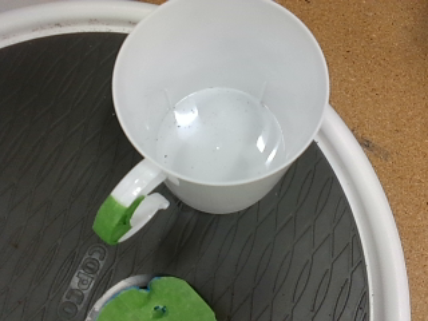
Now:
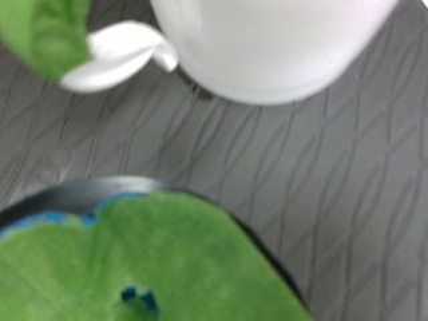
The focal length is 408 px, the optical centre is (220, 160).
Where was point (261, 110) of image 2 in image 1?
[219, 216]
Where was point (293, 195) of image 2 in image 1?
[239, 271]
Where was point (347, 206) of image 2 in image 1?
[270, 277]
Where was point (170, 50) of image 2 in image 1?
[165, 203]
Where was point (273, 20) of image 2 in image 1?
[217, 198]
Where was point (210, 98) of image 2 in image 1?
[189, 210]
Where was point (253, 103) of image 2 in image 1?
[214, 213]
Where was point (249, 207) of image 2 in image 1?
[213, 280]
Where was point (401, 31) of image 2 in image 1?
[304, 164]
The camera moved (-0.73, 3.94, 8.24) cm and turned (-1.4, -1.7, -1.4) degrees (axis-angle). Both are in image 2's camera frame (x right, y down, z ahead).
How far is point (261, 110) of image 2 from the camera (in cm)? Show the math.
In image 1: (219, 216)
Lens distortion: small
Corrected for the turn = (219, 216) rotated by (1.4, 1.7, 1.4) degrees = (230, 206)
Parallax in y = 206 - 110 = 96 px
Pixels from centre = 206 - 160 = 46 px
Depth = (focal length · move down - pixels from centre · move ahead) / parallax = (408 · 3.94 - 46 · 8.24) / 96 = (1607.52 - 379.04) / 96 = 1228.48 / 96 = 12.8 cm
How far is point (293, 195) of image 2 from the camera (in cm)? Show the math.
In image 1: (239, 271)
Lens distortion: small
Corrected for the turn = (239, 271) rotated by (1.4, 1.7, 1.4) degrees = (248, 261)
Parallax in y = 261 - 195 = 66 px
Pixels from centre = 261 - 160 = 101 px
Depth = (focal length · move down - pixels from centre · move ahead) / parallax = (408 · 3.94 - 101 · 8.24) / 66 = (1607.52 - 832.24) / 66 = 775.28 / 66 = 11.7 cm
